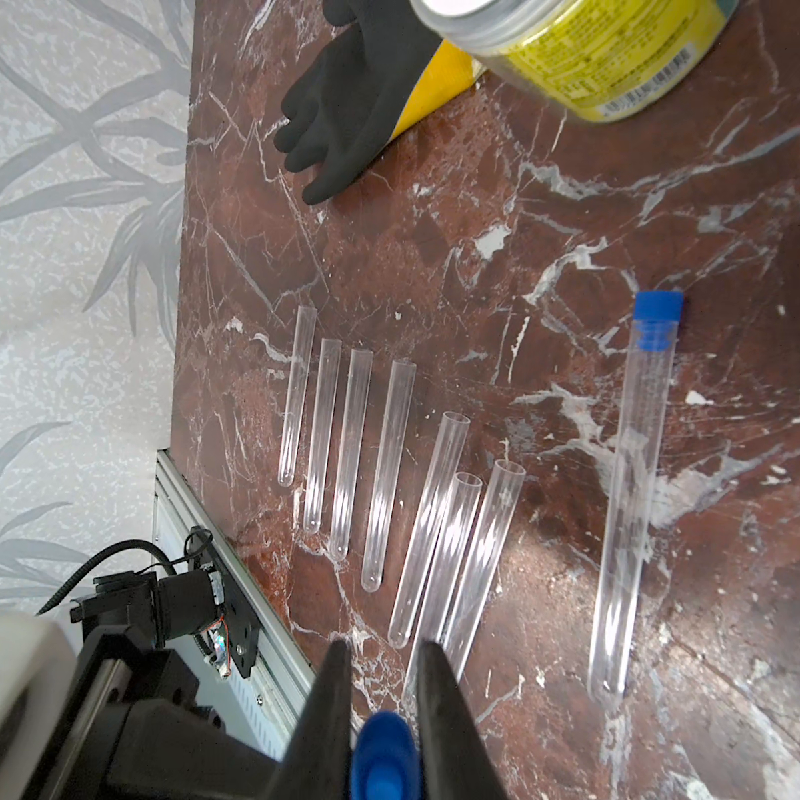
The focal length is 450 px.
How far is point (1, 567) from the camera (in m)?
0.67
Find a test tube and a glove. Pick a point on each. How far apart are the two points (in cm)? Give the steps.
Test tube: pixel (651, 348), depth ~ 17.0 cm
Glove: pixel (389, 71), depth ~ 26.3 cm
Gap in the image plane ~ 18.8 cm
Depth gap = 26.3 - 17.0 = 9.3 cm
Total distance = sqrt(gap in the image plane**2 + depth gap**2) = sqrt(18.8**2 + 9.3**2) = 21.0 cm
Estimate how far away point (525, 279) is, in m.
0.22
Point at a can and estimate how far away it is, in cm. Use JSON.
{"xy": [603, 57], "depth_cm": 15.1}
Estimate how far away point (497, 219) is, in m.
0.23
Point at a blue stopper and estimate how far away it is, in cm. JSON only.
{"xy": [385, 765], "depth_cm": 6.3}
